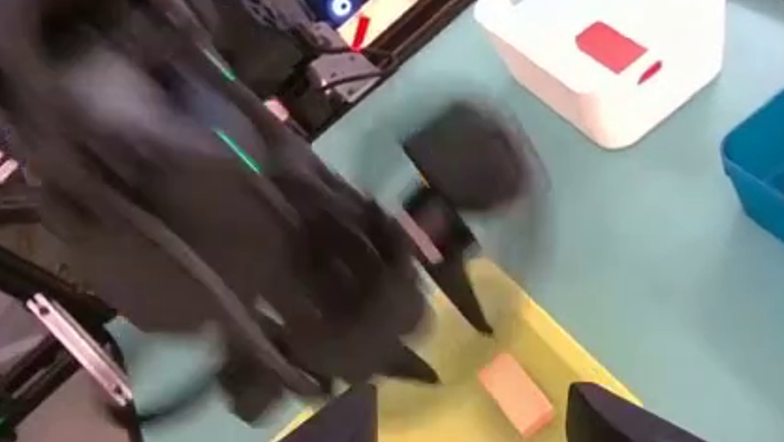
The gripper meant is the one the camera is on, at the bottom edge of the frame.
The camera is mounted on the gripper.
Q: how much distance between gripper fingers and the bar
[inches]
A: 13.7in.
